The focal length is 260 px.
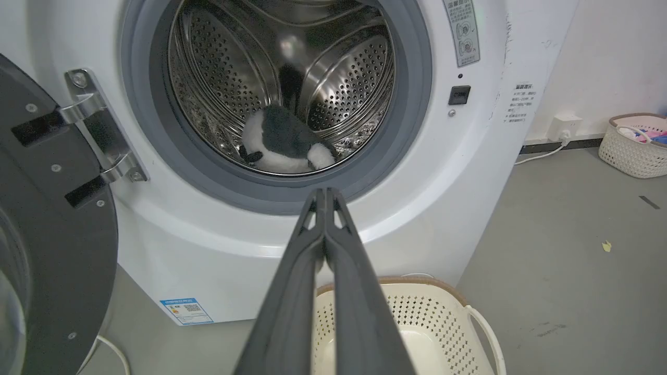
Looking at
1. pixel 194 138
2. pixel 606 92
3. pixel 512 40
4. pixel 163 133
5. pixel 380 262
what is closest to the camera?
pixel 512 40

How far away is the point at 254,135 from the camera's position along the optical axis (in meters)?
0.488

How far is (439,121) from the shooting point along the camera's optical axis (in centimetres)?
31.6

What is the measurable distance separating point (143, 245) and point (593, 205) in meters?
1.197

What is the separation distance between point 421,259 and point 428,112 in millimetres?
272

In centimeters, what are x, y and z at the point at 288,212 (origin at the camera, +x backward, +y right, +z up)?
(-38.8, -6.0, -4.9)

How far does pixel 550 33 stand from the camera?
24.2cm

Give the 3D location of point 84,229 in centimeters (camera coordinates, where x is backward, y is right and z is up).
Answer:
(-26.6, -26.1, -5.3)

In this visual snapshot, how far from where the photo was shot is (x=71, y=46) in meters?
0.237

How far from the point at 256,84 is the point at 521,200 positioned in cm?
88.3

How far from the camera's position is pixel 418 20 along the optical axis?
24.4cm

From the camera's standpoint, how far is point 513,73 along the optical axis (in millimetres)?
265

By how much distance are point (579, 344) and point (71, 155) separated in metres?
0.886

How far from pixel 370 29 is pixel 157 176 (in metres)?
0.541

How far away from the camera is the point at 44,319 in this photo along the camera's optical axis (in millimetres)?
239

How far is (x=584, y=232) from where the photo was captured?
27.32 inches

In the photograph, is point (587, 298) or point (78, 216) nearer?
point (78, 216)

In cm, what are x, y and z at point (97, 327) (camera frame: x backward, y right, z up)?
(-29.8, -28.0, -18.0)

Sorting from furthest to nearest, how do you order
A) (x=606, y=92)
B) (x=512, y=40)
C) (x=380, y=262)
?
(x=606, y=92) → (x=380, y=262) → (x=512, y=40)

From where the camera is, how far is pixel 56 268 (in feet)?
0.802

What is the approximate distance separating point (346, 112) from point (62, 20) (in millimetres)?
574

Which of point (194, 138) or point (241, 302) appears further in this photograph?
point (241, 302)

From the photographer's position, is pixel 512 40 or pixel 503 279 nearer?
pixel 512 40
